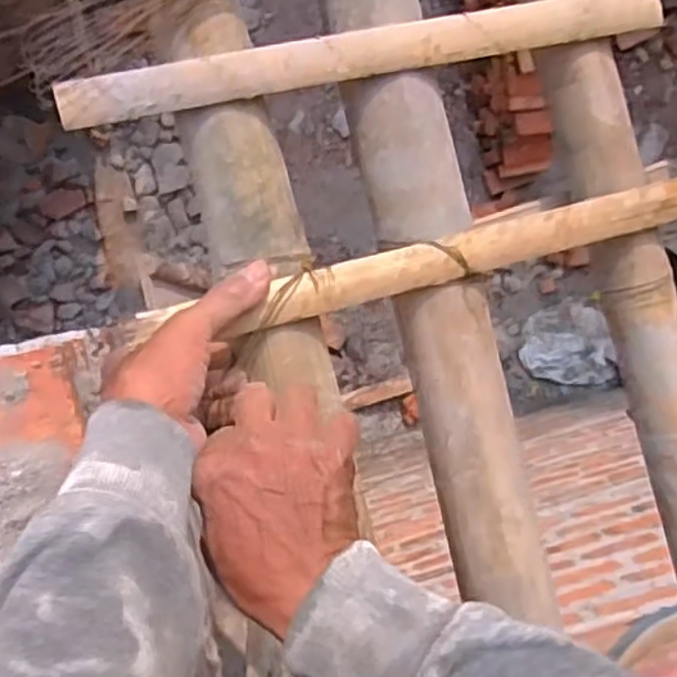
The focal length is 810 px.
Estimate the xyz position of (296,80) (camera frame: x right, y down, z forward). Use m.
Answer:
(-0.027, -0.164, 0.507)

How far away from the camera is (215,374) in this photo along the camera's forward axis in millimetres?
527

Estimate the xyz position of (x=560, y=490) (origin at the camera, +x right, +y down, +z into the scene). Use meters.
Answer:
(0.581, 0.394, 2.180)

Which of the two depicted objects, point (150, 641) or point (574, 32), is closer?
point (150, 641)

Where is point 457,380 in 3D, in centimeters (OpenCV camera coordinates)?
(7.9, 2.8, 54.6)

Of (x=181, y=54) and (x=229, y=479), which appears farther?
(x=181, y=54)

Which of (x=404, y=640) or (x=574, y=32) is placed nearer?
(x=404, y=640)

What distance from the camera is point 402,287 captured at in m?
0.521

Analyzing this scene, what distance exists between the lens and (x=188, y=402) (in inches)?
17.60

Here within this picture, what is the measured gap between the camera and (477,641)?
1.206 feet

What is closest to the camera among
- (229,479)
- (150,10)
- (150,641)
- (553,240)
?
(150,641)

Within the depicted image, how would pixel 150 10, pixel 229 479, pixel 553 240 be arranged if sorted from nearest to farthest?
pixel 229 479 < pixel 150 10 < pixel 553 240

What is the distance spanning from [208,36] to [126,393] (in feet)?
0.756

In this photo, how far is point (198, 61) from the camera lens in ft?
1.605

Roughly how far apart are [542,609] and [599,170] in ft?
0.999

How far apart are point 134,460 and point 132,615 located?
0.268 feet

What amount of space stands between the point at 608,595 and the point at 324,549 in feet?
3.921

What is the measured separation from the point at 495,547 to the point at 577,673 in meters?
0.189

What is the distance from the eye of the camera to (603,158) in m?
0.572

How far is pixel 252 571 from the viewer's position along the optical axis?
1.383 feet

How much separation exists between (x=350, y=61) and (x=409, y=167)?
7.9cm

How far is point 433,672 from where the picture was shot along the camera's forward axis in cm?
35.6

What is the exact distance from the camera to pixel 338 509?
0.432m
